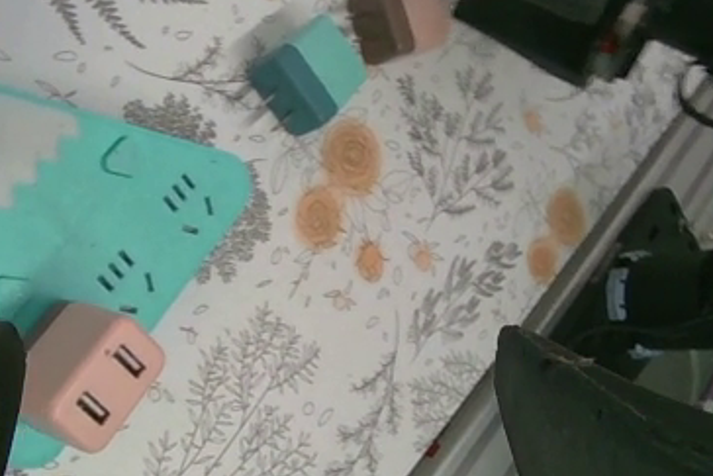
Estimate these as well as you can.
Query: Viewing this image upside down (turned, not mirrored), which side of the teal plug @ <310, 75> is the pink block @ <93, 363> on, left or right?
Result: Right
Query: Looking from the bottom of the picture upward, is the teal plug @ <310, 75> seen later than the pink block @ <93, 363>?
Result: Yes
Query: Suppose the teal plug @ <310, 75> is centered in the frame; which way should the camera turn to center the pink block @ <93, 363> instead, right or left?
Result: Left
Query: If the true camera distance of the teal plug @ <310, 75> were mistakenly recorded as the distance of the pink block @ <93, 363>, would the recorded value for the pink block @ <93, 363> be too low or too high?
Result: Too high
